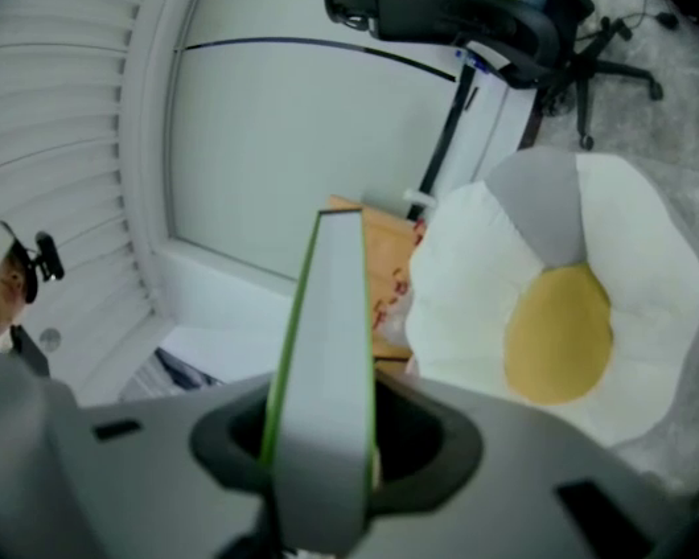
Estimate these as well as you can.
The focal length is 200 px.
Query: Would you say point (226,337) or point (385,249) is farther from the camera?
a) point (385,249)
b) point (226,337)
Result: b
Query: Quick one: depth of point (461,305)?
a) 0.6 metres
b) 1.0 metres
Result: a
Query: Between point (389,149) and point (161,275), what's closest to the camera?
a) point (389,149)
b) point (161,275)
Result: a
